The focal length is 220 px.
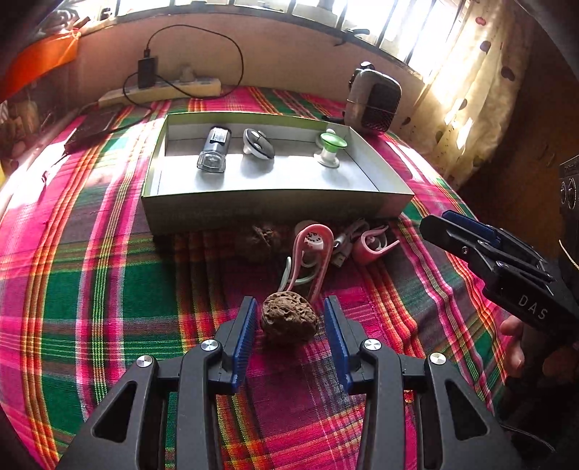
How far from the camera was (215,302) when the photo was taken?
0.125 meters

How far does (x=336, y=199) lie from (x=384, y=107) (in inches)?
12.28

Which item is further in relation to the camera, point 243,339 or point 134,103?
point 134,103

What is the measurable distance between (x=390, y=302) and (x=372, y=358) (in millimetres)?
99

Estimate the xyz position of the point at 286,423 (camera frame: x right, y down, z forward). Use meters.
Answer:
(-0.002, 0.094, 0.091)

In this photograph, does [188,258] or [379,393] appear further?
[188,258]

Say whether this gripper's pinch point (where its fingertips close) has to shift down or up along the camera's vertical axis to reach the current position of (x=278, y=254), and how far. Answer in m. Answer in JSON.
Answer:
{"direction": "up", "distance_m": 0.029}

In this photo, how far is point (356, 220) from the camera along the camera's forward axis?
0.190 m

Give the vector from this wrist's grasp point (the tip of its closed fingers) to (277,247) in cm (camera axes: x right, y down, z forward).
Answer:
(-0.7, -3.4, 0.9)

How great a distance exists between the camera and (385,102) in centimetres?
32.6

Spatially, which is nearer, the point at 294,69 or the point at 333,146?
the point at 333,146

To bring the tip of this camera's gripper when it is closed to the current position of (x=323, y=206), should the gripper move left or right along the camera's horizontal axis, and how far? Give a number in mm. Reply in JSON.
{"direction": "right", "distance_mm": 27}

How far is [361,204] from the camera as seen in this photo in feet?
0.609

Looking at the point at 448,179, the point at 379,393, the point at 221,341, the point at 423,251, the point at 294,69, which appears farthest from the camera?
the point at 448,179

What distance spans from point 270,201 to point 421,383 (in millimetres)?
135

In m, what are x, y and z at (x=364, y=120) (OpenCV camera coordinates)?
(0.138, -0.228, 0.345)

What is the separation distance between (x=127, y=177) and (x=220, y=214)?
12.1 centimetres

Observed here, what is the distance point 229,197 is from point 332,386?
13.1cm

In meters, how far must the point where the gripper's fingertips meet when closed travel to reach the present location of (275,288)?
0.016

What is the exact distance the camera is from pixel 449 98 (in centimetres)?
48.9

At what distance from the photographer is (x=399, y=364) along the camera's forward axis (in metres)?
0.064

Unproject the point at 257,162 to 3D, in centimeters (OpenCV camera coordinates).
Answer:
(-3.3, -8.6, 21.9)

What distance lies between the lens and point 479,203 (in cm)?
68.7

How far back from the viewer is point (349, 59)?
43.5 cm

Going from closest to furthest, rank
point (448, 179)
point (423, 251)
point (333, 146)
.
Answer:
point (423, 251)
point (333, 146)
point (448, 179)

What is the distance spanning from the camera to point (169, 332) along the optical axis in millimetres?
106
